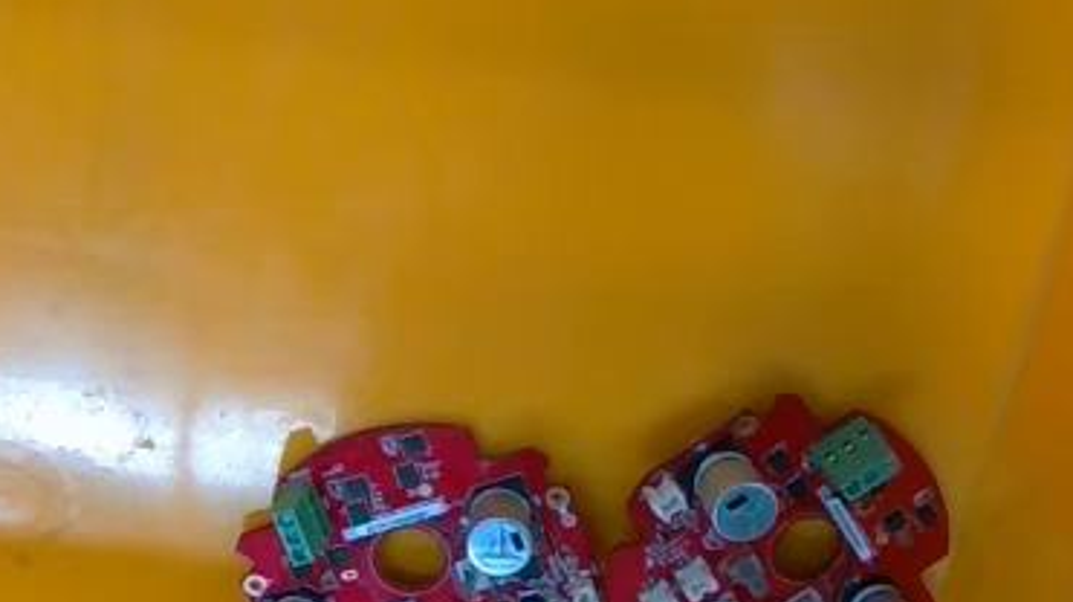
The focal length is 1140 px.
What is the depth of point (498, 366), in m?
0.284
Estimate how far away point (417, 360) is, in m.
0.284
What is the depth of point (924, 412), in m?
0.285
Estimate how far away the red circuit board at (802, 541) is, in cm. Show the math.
Actual span ~ 8.5 cm
Opposite edges: (632, 539), (947, 544)
Span in the image = sqrt((947 - 632)**2 + (544 - 539)**2) = 315 px
Depth = focal length * actual span / span in the image = 1140 * 8.5 / 315 = 30.8 cm
